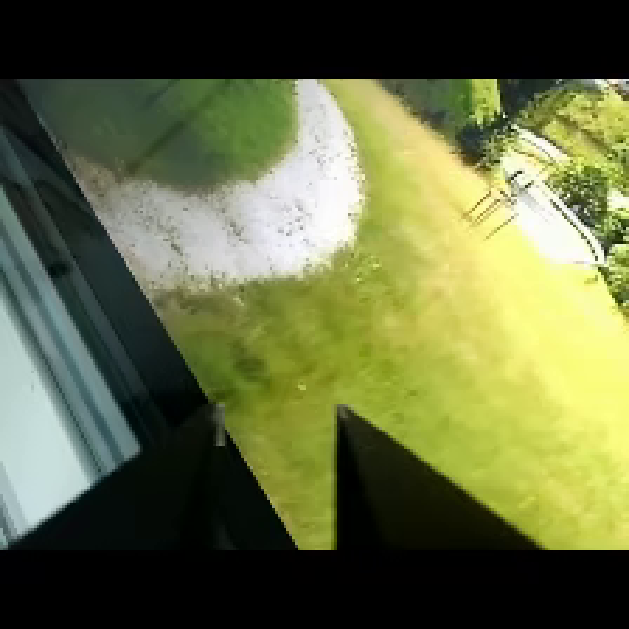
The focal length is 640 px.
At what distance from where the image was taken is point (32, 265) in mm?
572

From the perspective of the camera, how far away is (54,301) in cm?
55.1

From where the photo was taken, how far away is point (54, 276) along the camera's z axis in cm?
56.2

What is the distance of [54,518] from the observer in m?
0.14

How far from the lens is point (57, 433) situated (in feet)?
1.70

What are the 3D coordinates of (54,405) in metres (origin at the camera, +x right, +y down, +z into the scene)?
(-0.178, 0.047, 0.525)

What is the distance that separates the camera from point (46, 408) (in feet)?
1.73

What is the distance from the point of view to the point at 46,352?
0.54m

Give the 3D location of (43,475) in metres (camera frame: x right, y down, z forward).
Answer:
(-0.183, 0.102, 0.514)

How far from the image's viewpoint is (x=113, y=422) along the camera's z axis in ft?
1.63

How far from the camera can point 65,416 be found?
0.52 m

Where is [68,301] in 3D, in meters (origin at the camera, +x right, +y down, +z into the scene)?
(-0.173, -0.039, 0.546)

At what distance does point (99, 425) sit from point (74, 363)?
0.197 ft

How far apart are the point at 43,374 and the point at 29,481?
8.7 centimetres
